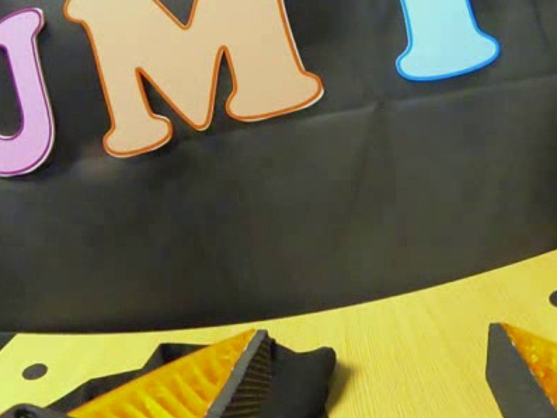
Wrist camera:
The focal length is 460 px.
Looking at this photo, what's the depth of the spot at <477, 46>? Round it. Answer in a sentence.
The camera is 59 cm from the spot at <477, 46>.

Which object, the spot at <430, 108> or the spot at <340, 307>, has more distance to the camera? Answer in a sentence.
I think the spot at <340, 307>.

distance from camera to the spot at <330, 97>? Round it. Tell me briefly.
Maybe 63 cm.

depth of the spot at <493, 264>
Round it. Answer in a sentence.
I'd say 69 cm.

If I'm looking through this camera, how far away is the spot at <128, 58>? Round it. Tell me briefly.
Roughly 63 cm from the viewpoint.

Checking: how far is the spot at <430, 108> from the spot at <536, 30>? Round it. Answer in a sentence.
My estimate is 22 cm.

